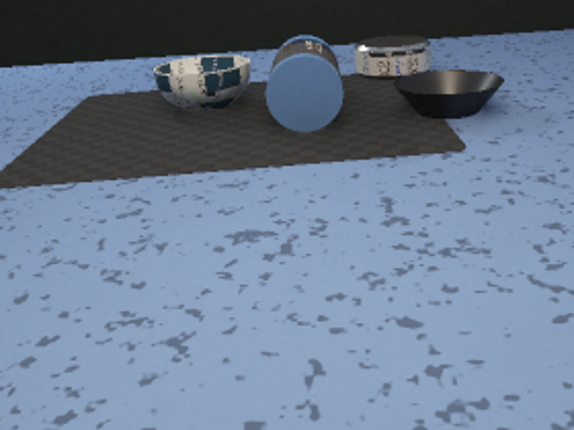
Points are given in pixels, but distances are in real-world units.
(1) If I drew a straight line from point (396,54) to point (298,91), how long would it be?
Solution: Around 20.2 cm
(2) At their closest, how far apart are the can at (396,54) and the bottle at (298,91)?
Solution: Around 5.6 cm
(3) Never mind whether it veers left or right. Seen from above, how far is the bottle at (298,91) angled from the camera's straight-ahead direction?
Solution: Around 4 deg
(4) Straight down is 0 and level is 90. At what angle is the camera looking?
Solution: Around 67 deg
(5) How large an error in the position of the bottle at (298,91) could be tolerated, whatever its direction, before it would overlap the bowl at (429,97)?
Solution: Around 4.6 cm
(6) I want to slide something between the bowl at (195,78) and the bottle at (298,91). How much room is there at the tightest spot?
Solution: Around 2.3 cm
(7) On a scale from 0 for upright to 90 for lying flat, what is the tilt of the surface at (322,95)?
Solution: Around 0 deg
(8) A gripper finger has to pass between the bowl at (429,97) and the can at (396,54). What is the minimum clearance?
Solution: Around 9.4 cm
